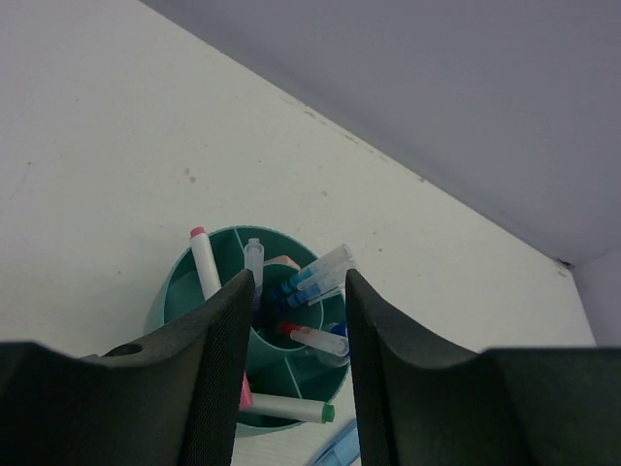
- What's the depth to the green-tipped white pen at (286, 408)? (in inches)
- 9.4 in
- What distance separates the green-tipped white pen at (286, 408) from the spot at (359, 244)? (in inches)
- 11.5 in
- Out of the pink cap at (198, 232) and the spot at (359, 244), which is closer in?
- the pink cap at (198, 232)
